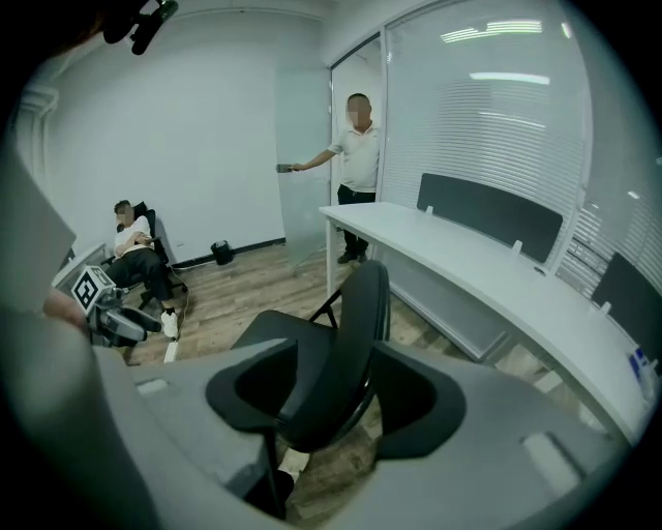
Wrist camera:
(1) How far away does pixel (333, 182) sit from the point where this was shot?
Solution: About 1.771 m.
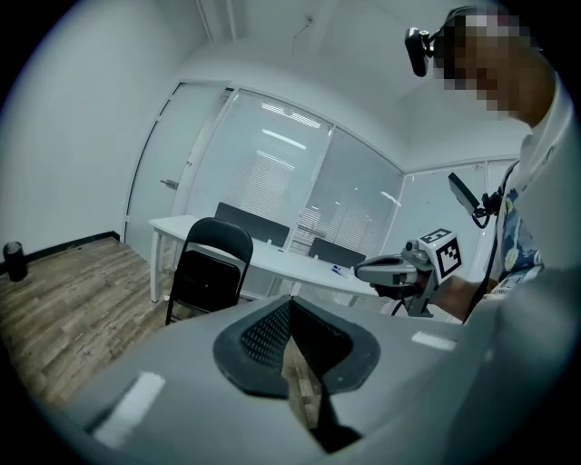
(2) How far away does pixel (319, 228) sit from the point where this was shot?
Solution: About 1.520 m.
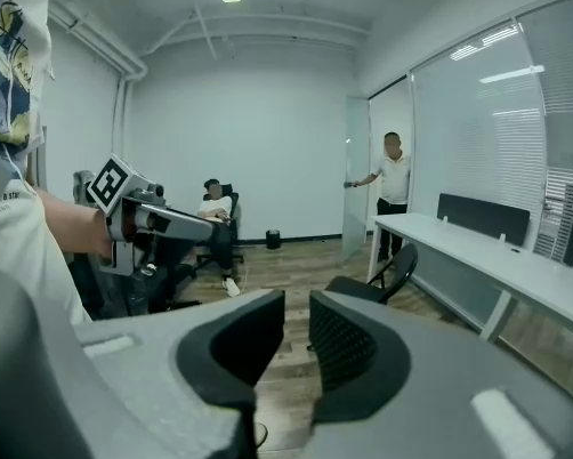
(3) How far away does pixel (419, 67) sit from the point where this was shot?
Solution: About 1.005 m.
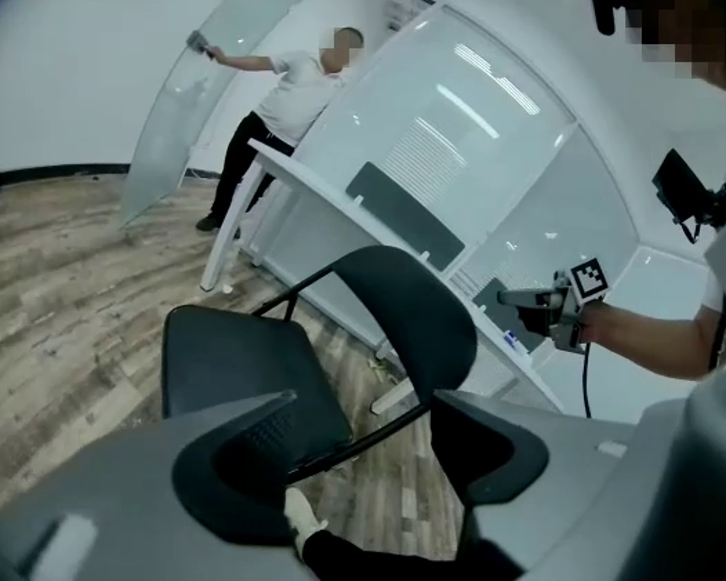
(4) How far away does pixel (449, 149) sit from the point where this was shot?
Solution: About 1.046 m.
